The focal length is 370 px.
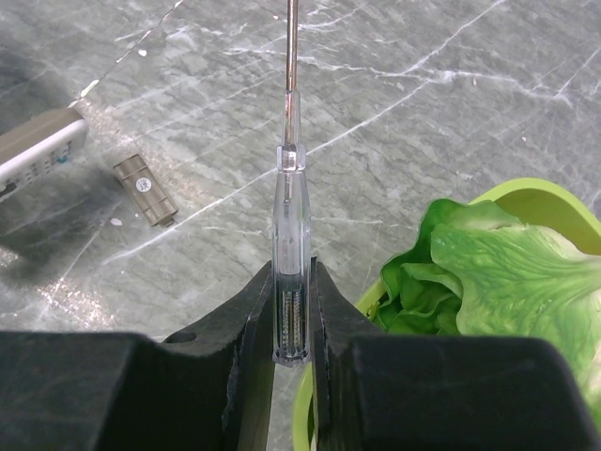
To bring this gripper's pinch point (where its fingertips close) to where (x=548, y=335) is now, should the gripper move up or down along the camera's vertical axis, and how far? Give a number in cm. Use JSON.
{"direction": "down", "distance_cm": 3.8}

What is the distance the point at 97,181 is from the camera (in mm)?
280

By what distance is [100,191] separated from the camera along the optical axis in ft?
0.92

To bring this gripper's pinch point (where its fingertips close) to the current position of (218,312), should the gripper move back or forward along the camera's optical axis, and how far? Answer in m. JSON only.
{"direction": "back", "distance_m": 0.056}

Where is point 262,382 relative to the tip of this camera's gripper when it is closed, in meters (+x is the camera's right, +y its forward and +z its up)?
(-0.006, -0.059, -0.021)

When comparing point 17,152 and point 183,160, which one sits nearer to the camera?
point 17,152

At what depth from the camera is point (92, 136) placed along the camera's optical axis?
11.19 inches

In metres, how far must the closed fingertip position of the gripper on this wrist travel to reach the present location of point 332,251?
0.16

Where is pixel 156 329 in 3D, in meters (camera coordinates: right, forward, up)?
(-0.112, 0.272, -0.078)

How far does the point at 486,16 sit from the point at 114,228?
1.381 feet

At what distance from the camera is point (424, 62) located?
0.36 meters

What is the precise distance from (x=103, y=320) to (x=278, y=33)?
28.0 centimetres

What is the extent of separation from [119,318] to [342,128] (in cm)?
23.7

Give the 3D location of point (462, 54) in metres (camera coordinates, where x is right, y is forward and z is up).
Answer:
(0.159, 0.375, 0.173)

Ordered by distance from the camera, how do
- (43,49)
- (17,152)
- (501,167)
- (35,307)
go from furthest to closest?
(501,167) → (43,49) → (35,307) → (17,152)

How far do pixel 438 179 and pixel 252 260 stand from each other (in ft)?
0.61

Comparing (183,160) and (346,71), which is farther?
(346,71)

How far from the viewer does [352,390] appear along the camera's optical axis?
32mm

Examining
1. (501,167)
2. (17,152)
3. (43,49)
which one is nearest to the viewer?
(17,152)

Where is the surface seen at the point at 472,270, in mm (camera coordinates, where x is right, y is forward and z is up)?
(83, 186, -24)

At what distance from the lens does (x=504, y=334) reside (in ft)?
0.57

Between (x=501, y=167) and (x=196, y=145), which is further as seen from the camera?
(x=501, y=167)

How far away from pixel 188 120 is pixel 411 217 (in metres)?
0.21

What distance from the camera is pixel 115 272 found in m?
0.27

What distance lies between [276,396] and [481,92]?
34.4 centimetres

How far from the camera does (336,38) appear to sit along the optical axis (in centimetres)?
34.6

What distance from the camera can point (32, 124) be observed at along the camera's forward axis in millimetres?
198
